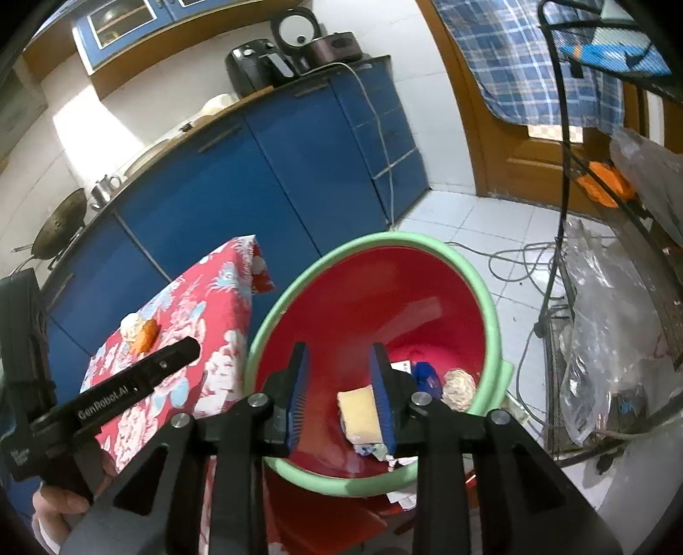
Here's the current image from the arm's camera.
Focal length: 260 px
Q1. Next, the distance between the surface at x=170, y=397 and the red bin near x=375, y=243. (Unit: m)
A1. About 0.281m.

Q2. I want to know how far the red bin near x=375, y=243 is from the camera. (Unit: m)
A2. I'd estimate 0.274m.

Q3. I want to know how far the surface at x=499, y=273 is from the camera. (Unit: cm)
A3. Depth: 81.2cm.

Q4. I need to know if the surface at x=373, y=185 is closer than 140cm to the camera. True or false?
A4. true

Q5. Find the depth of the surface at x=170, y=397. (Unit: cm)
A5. 22.0cm.

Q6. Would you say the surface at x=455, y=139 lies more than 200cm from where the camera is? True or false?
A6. false

